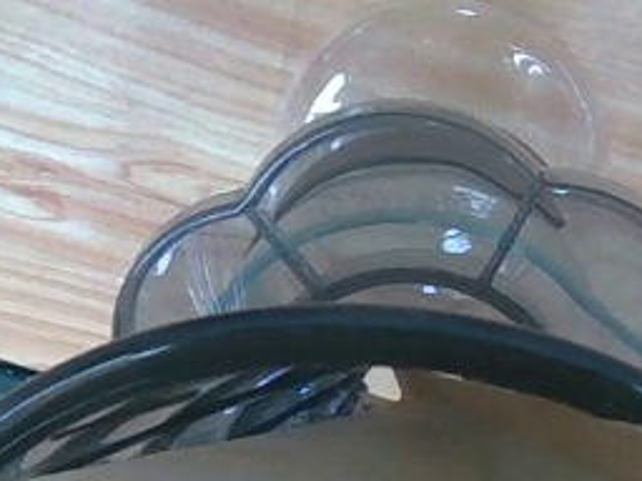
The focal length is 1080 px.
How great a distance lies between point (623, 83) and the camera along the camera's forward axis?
282 millimetres

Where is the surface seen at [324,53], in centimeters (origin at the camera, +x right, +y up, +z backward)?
(0.2, 4.9, -29.1)

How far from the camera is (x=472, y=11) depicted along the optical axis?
0.921ft

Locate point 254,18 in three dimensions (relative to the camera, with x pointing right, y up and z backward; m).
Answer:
(-0.017, 0.058, -0.290)

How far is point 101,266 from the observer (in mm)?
324

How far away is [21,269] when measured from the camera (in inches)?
12.93

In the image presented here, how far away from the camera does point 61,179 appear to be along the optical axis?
1.033ft

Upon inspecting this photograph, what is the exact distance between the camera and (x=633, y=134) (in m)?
0.287

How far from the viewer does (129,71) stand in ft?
0.984

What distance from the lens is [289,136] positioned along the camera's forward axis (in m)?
0.299

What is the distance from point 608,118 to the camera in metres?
0.286

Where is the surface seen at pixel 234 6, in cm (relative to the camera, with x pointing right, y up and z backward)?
(-2.2, 6.1, -28.9)
